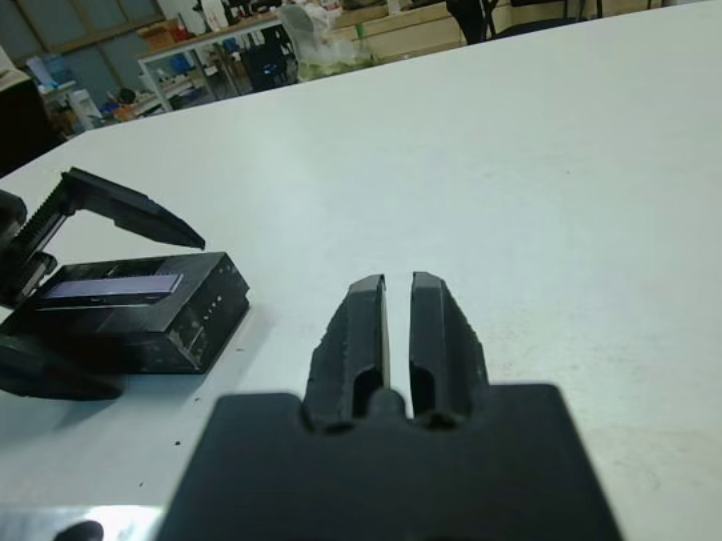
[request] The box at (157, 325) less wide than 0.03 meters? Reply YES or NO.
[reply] NO
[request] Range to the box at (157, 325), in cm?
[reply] It's about 16.7 centimeters away.
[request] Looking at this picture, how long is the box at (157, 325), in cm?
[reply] Around 11.9 centimeters long.
